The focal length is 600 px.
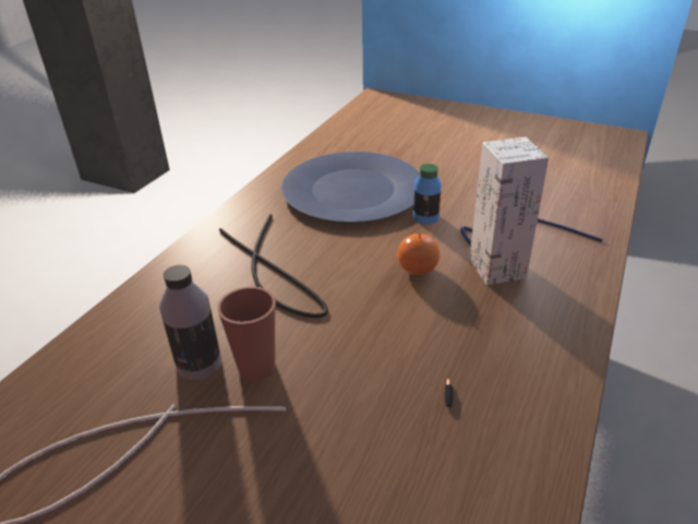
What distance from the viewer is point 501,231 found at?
0.828 m

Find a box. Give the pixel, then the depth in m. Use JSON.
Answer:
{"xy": [507, 209], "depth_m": 0.807}

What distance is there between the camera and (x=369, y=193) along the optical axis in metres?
1.099

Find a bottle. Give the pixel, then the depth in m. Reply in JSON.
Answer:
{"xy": [426, 195], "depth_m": 0.985}

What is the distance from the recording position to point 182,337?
70.6 cm

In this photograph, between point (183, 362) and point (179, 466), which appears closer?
point (179, 466)

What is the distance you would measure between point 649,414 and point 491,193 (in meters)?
1.037

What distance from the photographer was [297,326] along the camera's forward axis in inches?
32.30

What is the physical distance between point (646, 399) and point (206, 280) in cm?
124.0

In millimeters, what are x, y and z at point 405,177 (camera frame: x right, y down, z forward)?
(106, -159, 1132)

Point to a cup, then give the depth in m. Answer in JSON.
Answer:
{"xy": [250, 335], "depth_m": 0.689}

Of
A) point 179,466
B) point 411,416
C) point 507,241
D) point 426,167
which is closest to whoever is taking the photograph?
point 179,466

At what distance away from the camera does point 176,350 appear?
724mm

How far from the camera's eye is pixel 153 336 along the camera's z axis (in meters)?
0.813

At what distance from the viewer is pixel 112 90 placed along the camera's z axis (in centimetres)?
228.5

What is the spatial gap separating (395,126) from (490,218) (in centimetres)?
58.1

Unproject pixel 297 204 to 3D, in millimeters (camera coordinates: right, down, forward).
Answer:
(-90, -100, 1055)

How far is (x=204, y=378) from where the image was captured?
750mm

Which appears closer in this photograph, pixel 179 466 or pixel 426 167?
pixel 179 466

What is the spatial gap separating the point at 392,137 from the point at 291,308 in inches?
23.48
